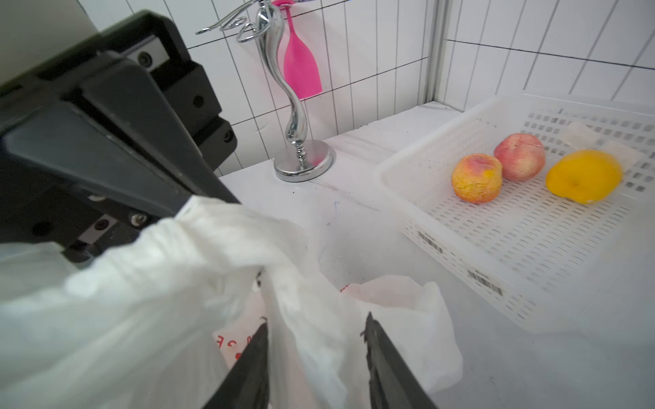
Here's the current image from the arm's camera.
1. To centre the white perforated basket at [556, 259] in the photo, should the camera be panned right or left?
right
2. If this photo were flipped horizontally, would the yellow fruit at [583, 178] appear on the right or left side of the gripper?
left
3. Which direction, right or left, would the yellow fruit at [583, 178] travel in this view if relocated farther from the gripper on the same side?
right
